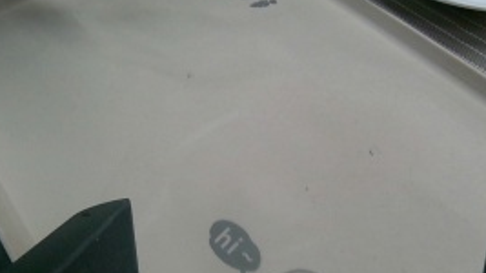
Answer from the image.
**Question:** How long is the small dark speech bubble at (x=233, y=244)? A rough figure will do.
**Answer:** 3 centimeters

